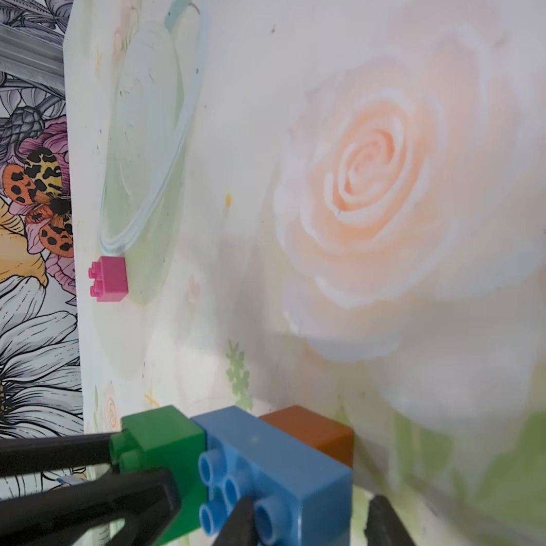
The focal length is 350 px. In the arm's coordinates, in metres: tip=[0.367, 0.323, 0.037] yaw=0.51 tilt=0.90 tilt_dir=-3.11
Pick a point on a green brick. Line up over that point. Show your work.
Green brick: pixel (157, 442)
Spot straight below the gripper: (314, 508)
Offset right in the picture ≈ -0.051 m
Offset up in the picture ≈ 0.008 m
Picture right, in the arm's axes = (cos(yaw), sin(yaw)) = (cos(0.51), sin(0.51)) = (0.873, 0.488)
Picture up, in the arm's axes = (-sin(yaw), cos(yaw)) = (-0.488, 0.873)
Move = offset right · picture right + offset up · picture up = -0.051 · (0.873, 0.488) + 0.008 · (-0.488, 0.873) = (-0.048, -0.018) m
Target = tip + move = (0.367, 0.323) + (-0.048, -0.018) = (0.319, 0.305) m
Length of the move = √((-0.048)² + (-0.018)²) = 0.051 m
Already lined up (within 0.02 m)? 0.051 ≥ 0.02, so no
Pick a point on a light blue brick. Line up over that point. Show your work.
Light blue brick: pixel (254, 461)
Spot straight below the gripper: (314, 508)
Offset right in the picture ≈ -0.016 m
Offset up in the picture ≈ 0.010 m
Picture right, in the arm's axes = (cos(yaw), sin(yaw)) = (cos(0.51), sin(0.51)) = (0.873, 0.488)
Picture up, in the arm's axes = (-sin(yaw), cos(yaw)) = (-0.488, 0.873)
Move = offset right · picture right + offset up · picture up = -0.016 · (0.873, 0.488) + 0.010 · (-0.488, 0.873) = (-0.019, 0.001) m
Target = tip + move = (0.367, 0.323) + (-0.019, 0.001) = (0.348, 0.324) m
Length of the move = √((-0.019)² + 0.001²) = 0.019 m
Already lined up (within 0.02 m)? 0.019 < 0.02, so yes
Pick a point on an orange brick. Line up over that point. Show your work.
Orange brick: pixel (308, 427)
Spot straight below the gripper: (314, 508)
Offset right in the picture ≈ -0.025 m
Offset up in the picture ≈ 0.009 m
Picture right, in the arm's axes = (cos(yaw), sin(yaw)) = (cos(0.51), sin(0.51)) = (0.873, 0.488)
Picture up, in the arm's axes = (-sin(yaw), cos(yaw)) = (-0.488, 0.873)
Move = offset right · picture right + offset up · picture up = -0.025 · (0.873, 0.488) + 0.009 · (-0.488, 0.873) = (-0.026, -0.004) m
Target = tip + move = (0.367, 0.323) + (-0.026, -0.004) = (0.341, 0.319) m
Length of the move = √((-0.026)² + (-0.004)²) = 0.026 m
Already lined up (within 0.02 m)? 0.026 ≥ 0.02, so no
